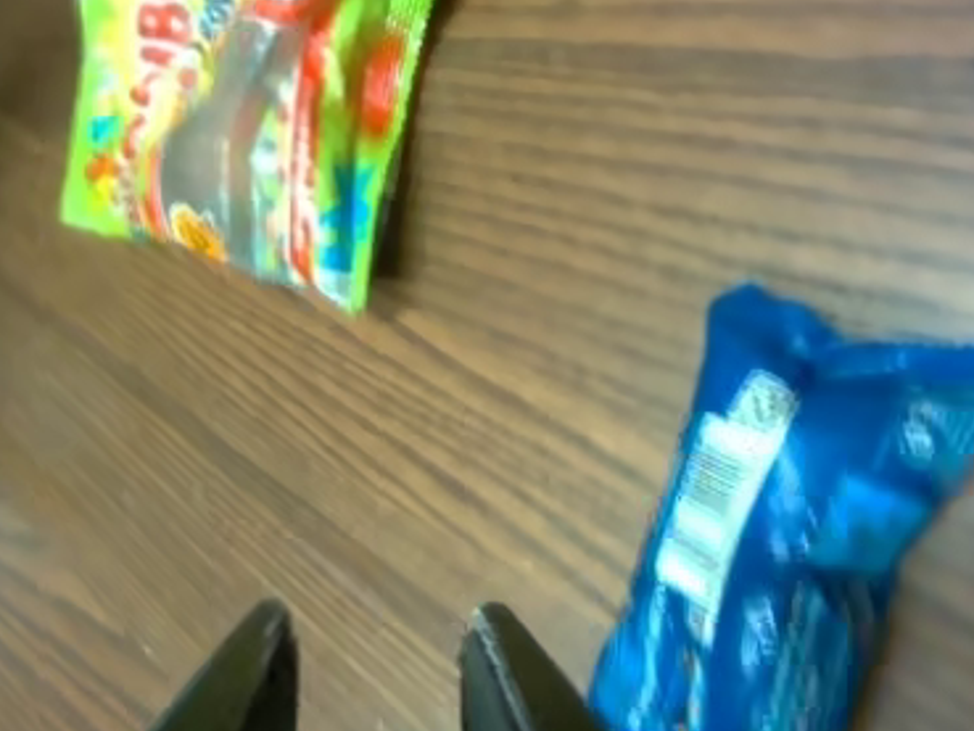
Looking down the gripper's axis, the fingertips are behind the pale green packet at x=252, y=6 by 0.203 m.
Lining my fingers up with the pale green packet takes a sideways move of 0.038 m to the left.
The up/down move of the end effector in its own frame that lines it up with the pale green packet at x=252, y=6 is 0.054 m up.
